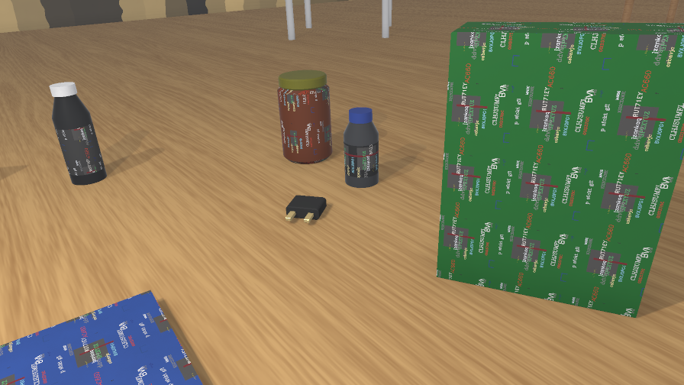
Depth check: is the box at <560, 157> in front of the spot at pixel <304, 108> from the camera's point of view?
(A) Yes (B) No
A
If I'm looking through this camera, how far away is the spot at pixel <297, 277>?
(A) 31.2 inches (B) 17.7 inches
B
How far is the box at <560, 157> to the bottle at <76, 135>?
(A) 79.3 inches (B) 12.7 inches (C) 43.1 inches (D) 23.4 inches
D
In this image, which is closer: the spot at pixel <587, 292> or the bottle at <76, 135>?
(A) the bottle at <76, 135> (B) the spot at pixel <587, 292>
B
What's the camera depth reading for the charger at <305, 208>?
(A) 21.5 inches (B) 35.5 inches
A
